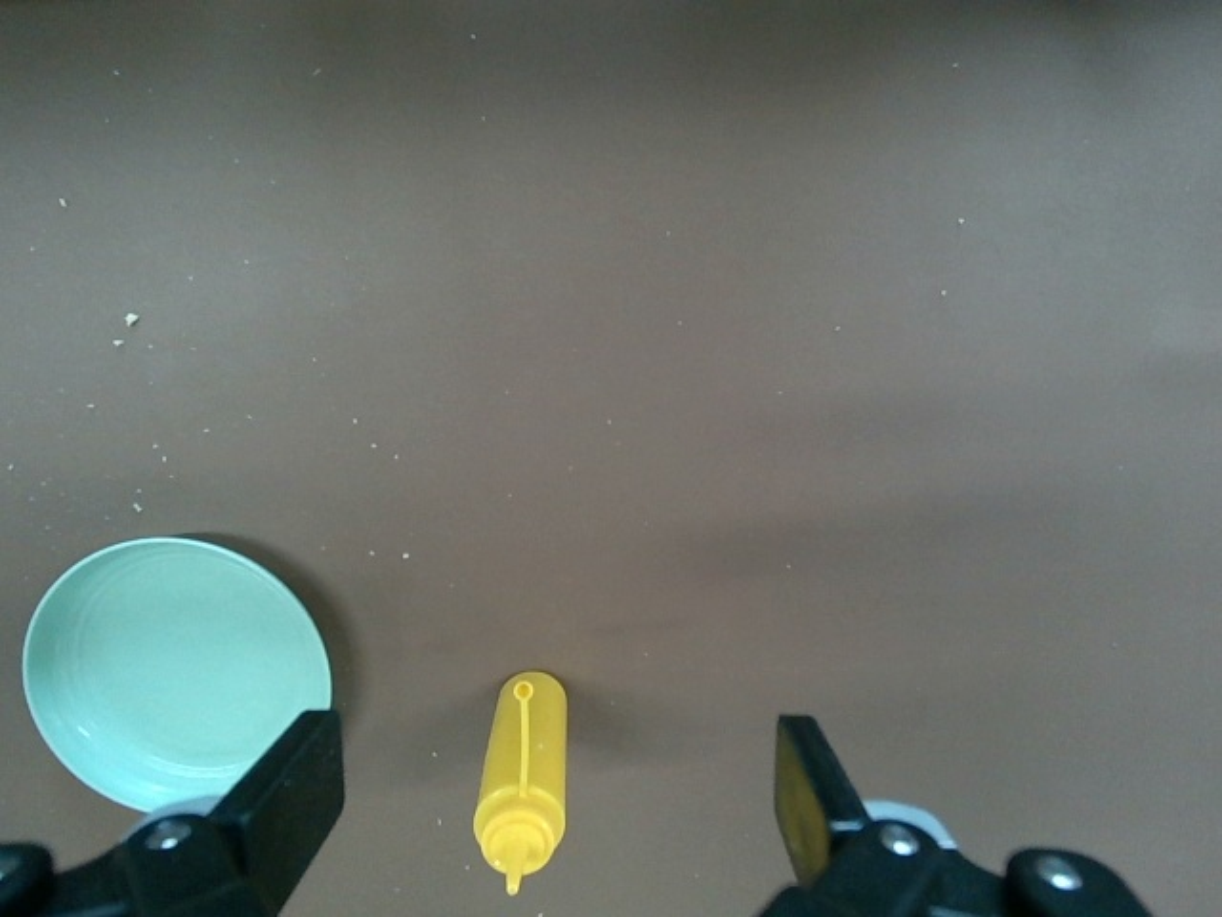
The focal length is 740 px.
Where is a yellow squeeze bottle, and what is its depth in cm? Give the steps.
Pixel: (524, 774)
Edge pixels: (483, 782), (567, 784)
Size in pixels = √((567 − 483)² + (784 − 782)²) = 84 px
True size ≈ 4.6 cm
Distance = focal length × true size ÷ size in pixels = 740 × 4.6 ÷ 84 = 40.5 cm
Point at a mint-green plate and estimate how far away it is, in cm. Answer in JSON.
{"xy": [176, 669], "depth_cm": 50.0}
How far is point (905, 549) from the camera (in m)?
0.508
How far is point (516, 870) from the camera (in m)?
0.362
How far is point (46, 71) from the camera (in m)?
0.438
